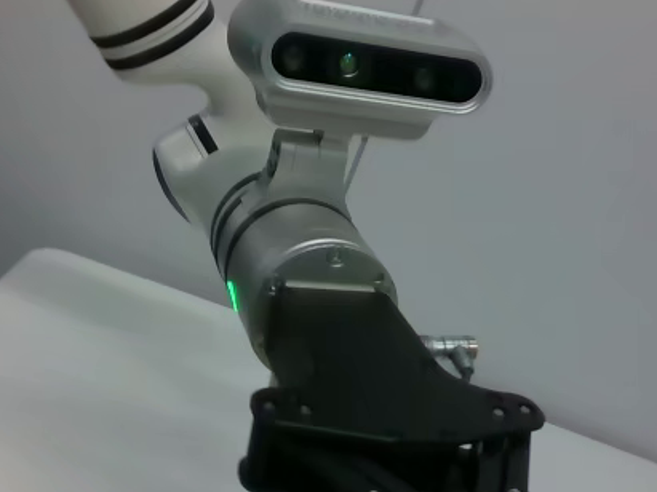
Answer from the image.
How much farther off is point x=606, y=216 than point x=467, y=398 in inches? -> 20.6 inches.
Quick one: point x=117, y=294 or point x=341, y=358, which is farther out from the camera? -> Point x=117, y=294.
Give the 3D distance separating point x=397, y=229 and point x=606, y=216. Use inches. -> 6.9 inches.
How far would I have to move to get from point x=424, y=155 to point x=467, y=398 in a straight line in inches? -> 20.8 inches.
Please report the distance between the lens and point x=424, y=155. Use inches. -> 31.5 inches.
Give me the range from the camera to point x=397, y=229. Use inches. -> 32.3 inches.
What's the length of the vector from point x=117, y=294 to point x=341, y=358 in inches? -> 19.0 inches.
